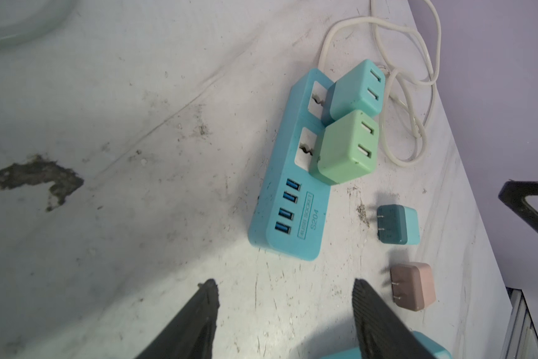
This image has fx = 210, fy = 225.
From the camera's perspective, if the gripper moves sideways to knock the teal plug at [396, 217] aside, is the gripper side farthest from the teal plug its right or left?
left

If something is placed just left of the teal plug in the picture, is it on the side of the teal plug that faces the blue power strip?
yes

